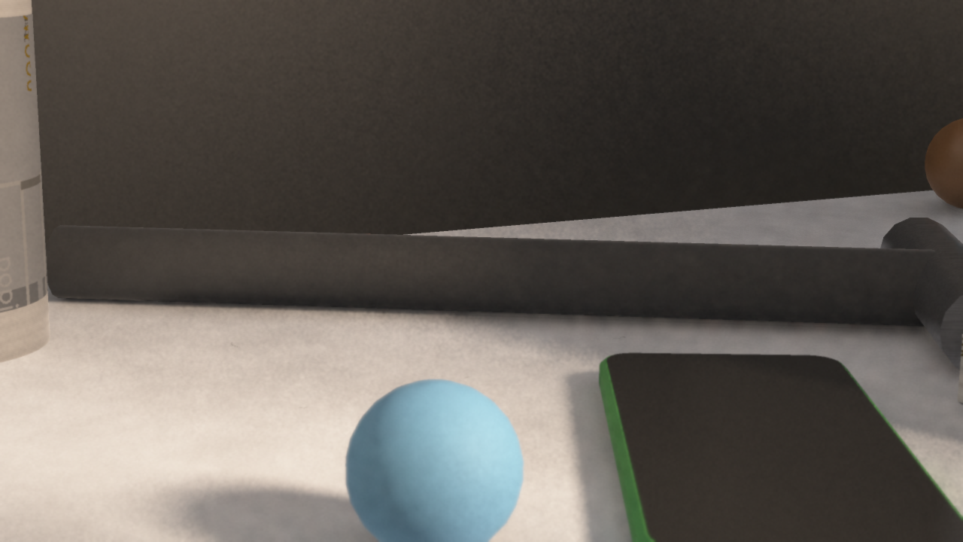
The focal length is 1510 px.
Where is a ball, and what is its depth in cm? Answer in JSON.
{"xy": [434, 465], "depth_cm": 29.1}
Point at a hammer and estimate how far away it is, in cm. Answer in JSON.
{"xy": [527, 275], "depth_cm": 49.2}
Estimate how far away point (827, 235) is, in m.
0.642
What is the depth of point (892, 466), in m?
0.342
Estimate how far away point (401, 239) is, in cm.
50.2
